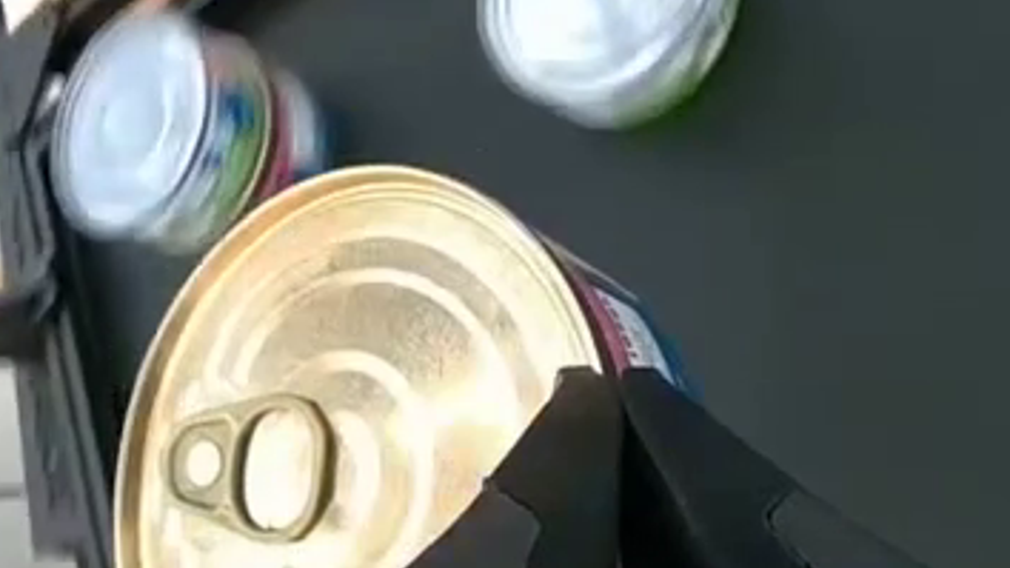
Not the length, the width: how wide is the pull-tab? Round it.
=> I'd estimate 2 cm.
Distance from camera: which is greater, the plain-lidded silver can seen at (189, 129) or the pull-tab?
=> The plain-lidded silver can.
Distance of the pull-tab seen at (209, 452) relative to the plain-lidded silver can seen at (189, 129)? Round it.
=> Around 21 cm, point to point.
